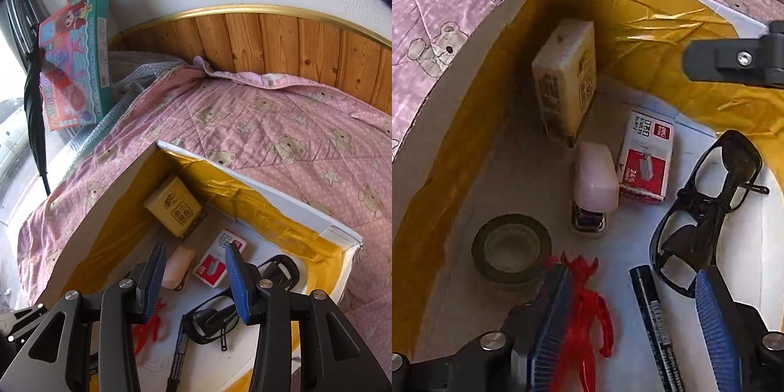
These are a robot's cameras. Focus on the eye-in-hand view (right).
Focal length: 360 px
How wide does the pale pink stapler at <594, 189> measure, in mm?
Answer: I'd say 27 mm.
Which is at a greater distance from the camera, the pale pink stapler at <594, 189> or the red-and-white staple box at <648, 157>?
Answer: That's the red-and-white staple box.
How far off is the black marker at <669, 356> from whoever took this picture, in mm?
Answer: The camera is 196 mm from the black marker at <669, 356>.
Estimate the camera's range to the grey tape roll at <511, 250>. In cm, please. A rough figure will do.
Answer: Its depth is about 20 cm.
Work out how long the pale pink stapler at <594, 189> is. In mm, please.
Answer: 59 mm.
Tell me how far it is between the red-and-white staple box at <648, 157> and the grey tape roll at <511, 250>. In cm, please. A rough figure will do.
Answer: The distance is about 12 cm.
